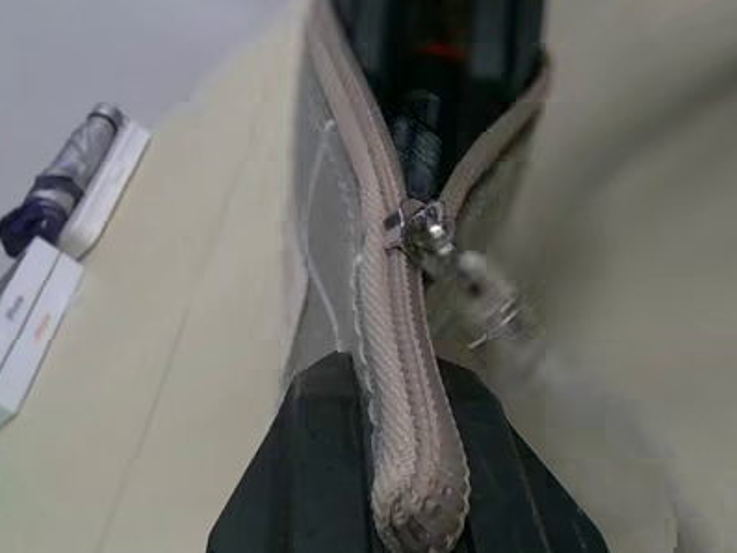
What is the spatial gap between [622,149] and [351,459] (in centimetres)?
18.0

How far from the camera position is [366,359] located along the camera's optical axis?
0.075 meters

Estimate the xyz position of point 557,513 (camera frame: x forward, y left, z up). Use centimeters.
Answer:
(6.6, -1.7, -2.1)

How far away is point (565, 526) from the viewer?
0.213 ft

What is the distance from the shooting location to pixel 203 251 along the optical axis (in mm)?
460

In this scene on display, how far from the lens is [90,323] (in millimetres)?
554

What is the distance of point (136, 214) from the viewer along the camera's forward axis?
0.656 metres

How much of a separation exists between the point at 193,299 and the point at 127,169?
16.35 inches

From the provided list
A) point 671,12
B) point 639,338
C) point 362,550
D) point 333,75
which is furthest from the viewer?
point 671,12

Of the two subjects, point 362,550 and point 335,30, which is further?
point 335,30

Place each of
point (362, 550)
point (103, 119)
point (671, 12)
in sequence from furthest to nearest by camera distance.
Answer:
1. point (103, 119)
2. point (671, 12)
3. point (362, 550)

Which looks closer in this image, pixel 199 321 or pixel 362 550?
pixel 362 550

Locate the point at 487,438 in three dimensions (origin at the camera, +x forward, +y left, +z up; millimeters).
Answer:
(71, -11, -16)

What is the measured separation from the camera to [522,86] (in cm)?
13.9

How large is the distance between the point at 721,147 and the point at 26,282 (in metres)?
0.578

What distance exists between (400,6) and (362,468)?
100 millimetres

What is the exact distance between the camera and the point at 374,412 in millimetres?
70

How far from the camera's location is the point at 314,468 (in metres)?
0.066

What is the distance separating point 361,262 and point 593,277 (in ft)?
0.422

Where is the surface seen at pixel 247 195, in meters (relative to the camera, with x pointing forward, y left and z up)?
(0.458, 0.076, 0.050)

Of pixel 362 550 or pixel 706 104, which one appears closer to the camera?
pixel 362 550

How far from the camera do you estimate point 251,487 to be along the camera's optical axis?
0.222ft

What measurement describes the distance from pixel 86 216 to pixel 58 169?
0.206ft
